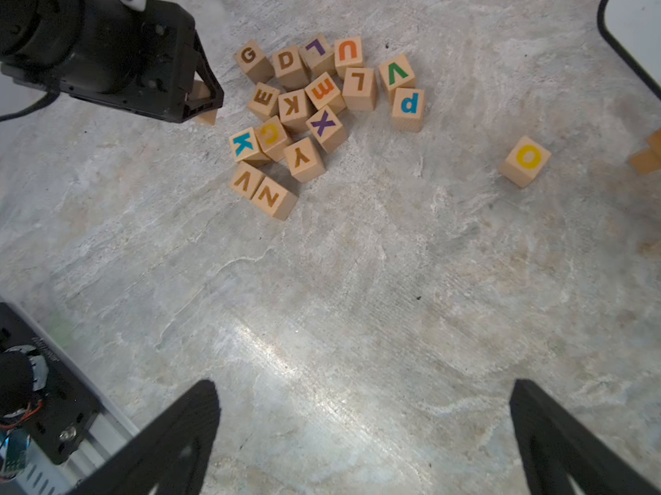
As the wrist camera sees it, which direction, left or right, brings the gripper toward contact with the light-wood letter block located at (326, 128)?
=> Left
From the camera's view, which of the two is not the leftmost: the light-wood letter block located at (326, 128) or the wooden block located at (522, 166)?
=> The wooden block
